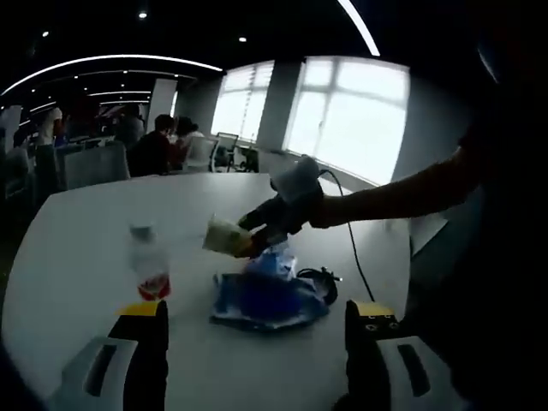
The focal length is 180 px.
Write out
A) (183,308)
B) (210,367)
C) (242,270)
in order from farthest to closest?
(242,270) > (183,308) > (210,367)

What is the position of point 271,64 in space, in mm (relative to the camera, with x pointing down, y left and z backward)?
(-2965, -91, -2630)

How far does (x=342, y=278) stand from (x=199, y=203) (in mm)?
559

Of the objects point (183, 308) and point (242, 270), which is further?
point (242, 270)

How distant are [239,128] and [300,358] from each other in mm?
4055

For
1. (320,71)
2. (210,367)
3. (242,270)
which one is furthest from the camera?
(320,71)

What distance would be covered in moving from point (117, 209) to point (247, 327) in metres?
0.611

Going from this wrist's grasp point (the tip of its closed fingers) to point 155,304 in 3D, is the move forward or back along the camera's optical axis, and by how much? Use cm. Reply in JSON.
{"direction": "back", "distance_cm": 4.0}

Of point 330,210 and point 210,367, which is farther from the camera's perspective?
point 330,210

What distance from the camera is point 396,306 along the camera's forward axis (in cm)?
35.4

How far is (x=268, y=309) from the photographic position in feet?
1.021

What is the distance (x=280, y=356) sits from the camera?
9.34 inches

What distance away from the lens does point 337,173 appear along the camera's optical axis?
2.304 m

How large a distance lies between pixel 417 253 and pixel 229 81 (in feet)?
15.746

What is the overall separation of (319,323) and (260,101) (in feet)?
12.123

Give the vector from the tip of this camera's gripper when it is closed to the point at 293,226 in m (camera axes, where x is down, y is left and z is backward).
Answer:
(-0.033, -0.047, -0.185)

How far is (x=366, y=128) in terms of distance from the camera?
6.242 ft

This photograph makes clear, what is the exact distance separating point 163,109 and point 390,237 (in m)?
5.898

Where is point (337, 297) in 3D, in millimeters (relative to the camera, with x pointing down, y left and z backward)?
(191, -166, -376)

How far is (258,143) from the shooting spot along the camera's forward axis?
3.268 meters

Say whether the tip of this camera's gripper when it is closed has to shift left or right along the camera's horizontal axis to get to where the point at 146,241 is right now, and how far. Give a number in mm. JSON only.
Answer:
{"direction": "left", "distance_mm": 144}

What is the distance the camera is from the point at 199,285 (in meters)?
0.343

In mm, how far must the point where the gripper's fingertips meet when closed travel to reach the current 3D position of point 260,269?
257

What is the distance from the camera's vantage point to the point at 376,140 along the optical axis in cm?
185.0

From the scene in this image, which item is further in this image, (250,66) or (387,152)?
(250,66)

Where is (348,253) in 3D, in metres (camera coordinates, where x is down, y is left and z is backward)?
(0.121, -0.267, -0.552)

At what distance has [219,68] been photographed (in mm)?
3399
